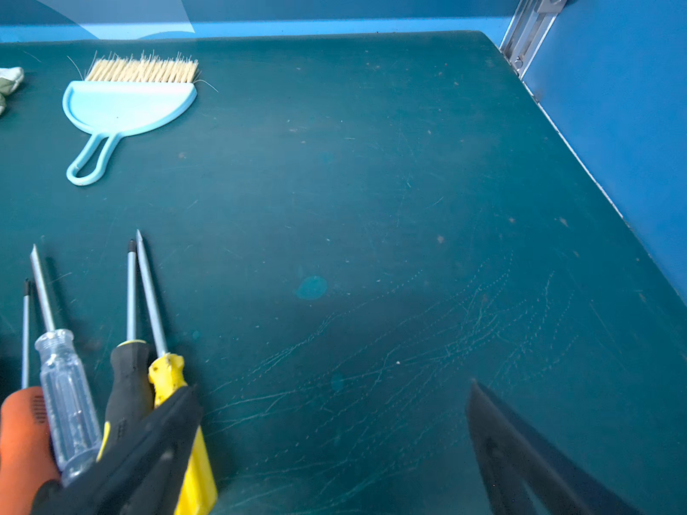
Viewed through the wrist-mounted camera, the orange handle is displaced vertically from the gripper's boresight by 4.4 centimetres down.
